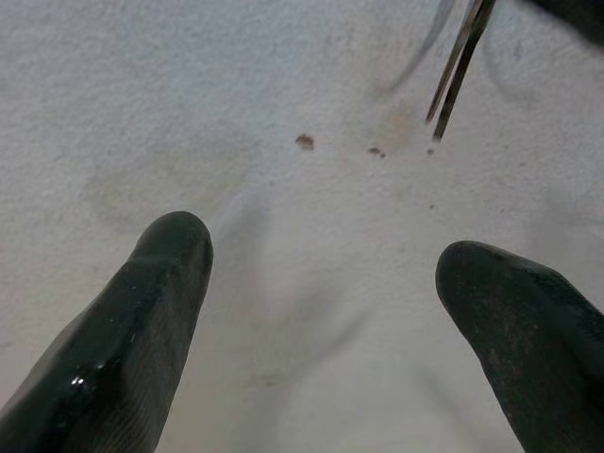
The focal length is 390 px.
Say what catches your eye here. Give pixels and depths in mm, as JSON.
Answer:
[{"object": "key", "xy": [458, 66], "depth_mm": 159}]

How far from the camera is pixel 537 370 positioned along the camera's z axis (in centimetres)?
6.8

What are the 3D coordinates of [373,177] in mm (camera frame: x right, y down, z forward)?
(35, -22, 188)

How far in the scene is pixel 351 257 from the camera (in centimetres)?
22.0

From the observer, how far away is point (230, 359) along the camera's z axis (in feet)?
0.851

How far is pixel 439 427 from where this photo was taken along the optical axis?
1.169 ft

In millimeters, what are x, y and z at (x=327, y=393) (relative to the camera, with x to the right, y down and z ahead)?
(19, 134, 300)

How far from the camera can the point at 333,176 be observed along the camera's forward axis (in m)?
0.185

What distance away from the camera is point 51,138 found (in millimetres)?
154

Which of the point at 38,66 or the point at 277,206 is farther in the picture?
the point at 277,206

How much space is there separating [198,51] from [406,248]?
0.148 meters

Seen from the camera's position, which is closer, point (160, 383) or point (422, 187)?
point (160, 383)

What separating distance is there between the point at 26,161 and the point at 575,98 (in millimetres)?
242

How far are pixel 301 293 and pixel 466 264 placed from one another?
0.147m

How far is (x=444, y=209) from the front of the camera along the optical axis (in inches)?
8.15

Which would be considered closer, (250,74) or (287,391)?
(250,74)

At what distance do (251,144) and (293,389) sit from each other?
0.203 m

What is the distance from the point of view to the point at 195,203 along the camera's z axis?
182mm
